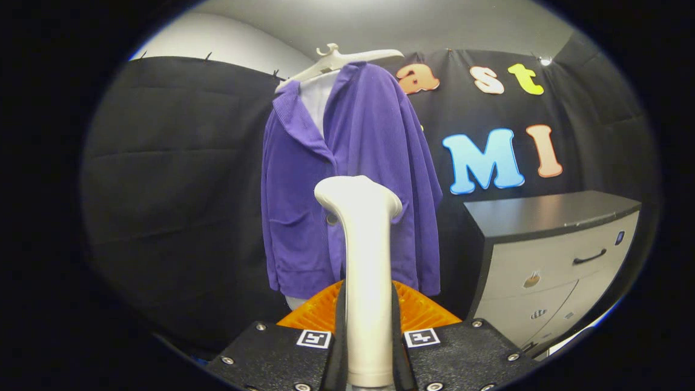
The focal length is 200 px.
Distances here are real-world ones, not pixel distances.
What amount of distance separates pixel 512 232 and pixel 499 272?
0.282 feet

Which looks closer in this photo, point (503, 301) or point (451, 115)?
point (503, 301)

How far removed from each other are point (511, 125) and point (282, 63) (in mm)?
2547

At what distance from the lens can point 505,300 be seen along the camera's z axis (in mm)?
235

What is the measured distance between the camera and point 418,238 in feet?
1.068

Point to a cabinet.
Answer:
(554, 255)

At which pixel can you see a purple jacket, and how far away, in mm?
(370,144), 345 mm

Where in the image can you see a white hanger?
[336,61]

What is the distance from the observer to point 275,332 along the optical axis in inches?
2.54

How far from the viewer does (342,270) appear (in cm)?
32.4

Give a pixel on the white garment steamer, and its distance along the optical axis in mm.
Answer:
(364, 261), 126 mm

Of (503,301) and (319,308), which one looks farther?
(503,301)

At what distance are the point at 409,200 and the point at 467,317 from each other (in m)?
0.314

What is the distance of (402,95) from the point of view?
1.133 ft

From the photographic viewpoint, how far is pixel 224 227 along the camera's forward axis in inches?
30.82

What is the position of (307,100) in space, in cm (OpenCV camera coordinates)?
(-10.1, -25.5, 41.4)

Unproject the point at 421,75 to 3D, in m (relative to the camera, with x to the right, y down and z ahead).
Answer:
(0.387, -0.763, 0.850)

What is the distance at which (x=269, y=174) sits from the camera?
44.5 cm

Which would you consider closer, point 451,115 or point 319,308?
point 319,308

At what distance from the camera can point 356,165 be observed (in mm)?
335

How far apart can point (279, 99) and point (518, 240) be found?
59.5 centimetres
